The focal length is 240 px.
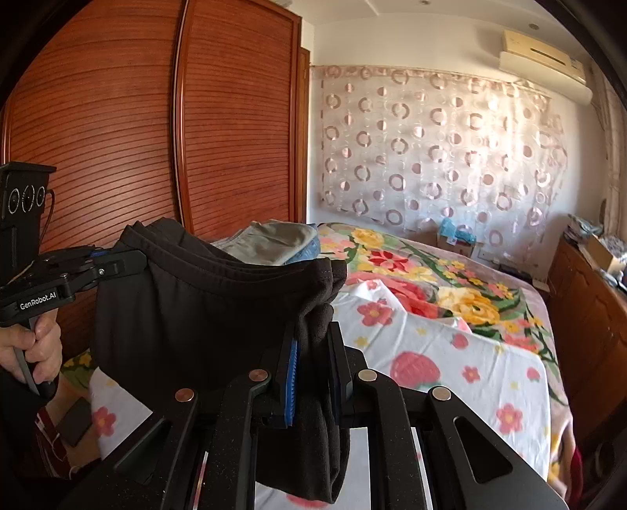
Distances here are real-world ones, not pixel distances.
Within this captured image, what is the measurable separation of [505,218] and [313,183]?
153.8 centimetres

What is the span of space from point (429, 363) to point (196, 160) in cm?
97.1

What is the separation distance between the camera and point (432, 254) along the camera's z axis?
3.843 ft

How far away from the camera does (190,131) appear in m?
0.73

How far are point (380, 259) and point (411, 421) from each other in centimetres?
107.2

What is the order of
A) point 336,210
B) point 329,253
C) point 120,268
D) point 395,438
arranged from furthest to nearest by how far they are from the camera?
point 336,210 > point 329,253 > point 120,268 > point 395,438

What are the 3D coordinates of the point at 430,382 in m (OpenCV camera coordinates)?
(0.144, 0.134, 0.249)

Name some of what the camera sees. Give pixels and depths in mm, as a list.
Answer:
- pants (189, 298): 146 mm
- wooden wardrobe (157, 130): 627 mm
- floral sheet (450, 345): 297 mm

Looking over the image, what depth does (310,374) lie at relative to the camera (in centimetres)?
10.0

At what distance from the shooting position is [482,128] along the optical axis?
1.13m

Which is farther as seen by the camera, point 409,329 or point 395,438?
point 409,329

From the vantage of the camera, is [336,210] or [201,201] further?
[336,210]

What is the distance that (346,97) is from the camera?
1512 mm

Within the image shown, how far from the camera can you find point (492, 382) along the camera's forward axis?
231 mm

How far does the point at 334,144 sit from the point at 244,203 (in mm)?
1020

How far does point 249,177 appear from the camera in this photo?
1103mm

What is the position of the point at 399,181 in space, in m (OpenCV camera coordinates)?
(0.641, -0.645, 1.606)

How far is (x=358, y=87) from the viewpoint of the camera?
1.44 metres
